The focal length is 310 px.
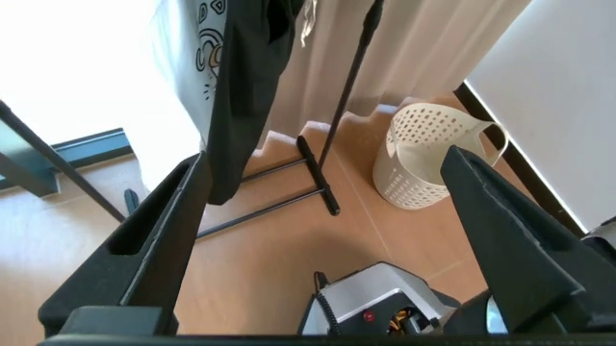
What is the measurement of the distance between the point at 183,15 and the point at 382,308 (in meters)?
0.912

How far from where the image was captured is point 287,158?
56.66 inches

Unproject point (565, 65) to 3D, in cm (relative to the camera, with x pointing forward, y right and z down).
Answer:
(119.3, 99.5, -40.4)

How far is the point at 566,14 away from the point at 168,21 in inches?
54.42

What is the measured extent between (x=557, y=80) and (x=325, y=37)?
986 mm

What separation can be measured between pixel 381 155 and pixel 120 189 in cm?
108.4

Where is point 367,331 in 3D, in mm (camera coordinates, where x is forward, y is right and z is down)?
(897, 177, 464)

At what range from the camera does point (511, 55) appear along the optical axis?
1.359m

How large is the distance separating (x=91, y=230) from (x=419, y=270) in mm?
1339

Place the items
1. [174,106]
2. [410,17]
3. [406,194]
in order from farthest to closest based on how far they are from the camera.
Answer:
[406,194]
[410,17]
[174,106]

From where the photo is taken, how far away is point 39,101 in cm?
99.4

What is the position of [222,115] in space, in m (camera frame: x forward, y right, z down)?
(0.464, -0.124, -0.083)

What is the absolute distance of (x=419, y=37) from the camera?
45.17 inches

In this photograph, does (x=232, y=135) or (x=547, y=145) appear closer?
(x=232, y=135)

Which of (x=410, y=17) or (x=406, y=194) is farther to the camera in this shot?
(x=406, y=194)

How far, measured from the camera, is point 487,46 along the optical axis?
4.596 feet

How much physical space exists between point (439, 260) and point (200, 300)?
968mm

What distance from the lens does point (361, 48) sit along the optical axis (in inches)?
29.29

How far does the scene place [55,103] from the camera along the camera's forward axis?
1.025m

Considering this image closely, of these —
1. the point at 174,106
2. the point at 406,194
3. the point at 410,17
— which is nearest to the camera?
the point at 174,106

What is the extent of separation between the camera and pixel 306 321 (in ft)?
2.965

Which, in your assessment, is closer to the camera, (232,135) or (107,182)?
(232,135)

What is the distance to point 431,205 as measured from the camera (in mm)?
1418
